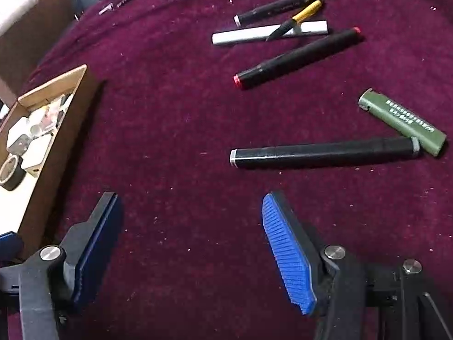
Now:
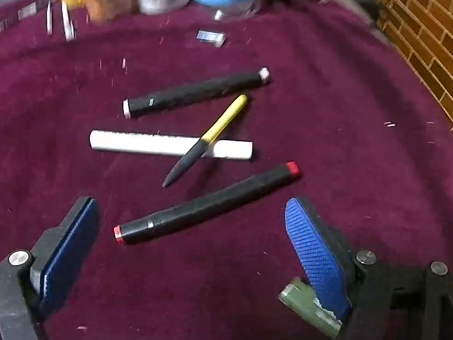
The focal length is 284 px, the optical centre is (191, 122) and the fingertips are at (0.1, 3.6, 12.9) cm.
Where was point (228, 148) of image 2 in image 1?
[311, 26]
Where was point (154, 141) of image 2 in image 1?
[259, 29]
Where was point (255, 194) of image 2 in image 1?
[332, 47]
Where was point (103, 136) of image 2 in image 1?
[222, 35]
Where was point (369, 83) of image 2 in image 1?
out of view
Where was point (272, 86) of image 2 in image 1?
out of view
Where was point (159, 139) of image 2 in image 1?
[263, 27]
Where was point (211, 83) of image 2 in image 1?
out of view
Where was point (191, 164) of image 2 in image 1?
[283, 33]
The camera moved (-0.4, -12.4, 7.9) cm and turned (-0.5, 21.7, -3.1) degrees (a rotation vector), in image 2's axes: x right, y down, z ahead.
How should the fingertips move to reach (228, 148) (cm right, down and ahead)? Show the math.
Same point in image 1: (311, 26)
Lens distortion: too large to triangulate
Depth: about 22.6 cm
Right of the camera = (x - centre x) * depth / focal length = (228 - 191) * 22.6 / 284 = 2.9 cm
Down from the camera = (y - centre y) * depth / focal length = (148 - 122) * 22.6 / 284 = 2.1 cm
Offset = (right, down, depth) - fingertips = (2.9, 2.1, 22.6) - (0.1, 3.6, 12.9) = (2.8, -1.5, 9.7) cm
Between the fingers? no
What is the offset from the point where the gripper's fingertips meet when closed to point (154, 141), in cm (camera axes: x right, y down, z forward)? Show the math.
Same point in image 1: (259, 29)
Lens distortion: small
Corrected for the turn = (259, 29) rotated by (0.5, -21.7, 3.1) degrees = (155, 29)
Disparity in y = 29 - 141 = -112 px
Pixels from centre = 29 - 122 = -93 px
Depth = (focal length * move down - pixels from centre * move ahead) / disparity = (284 * (-12.4) - (-93) * 7.9) / (-112) = (-3521.6 - (-734.7)) / (-112) = -2786.9 / (-112) = 24.9 cm
Right of the camera = (x - centre x) * depth / focal length = (154 - 191) * 24.9 / 284 = -3.2 cm
Down from the camera = (y - centre y) * depth / focal length = (141 - 122) * 24.9 / 284 = 1.7 cm
Offset = (right, down, depth) - fingertips = (-3.2, 1.7, 24.9) - (0.1, 3.6, 12.9) = (-3.3, -1.9, 12.0) cm
Between the fingers? no
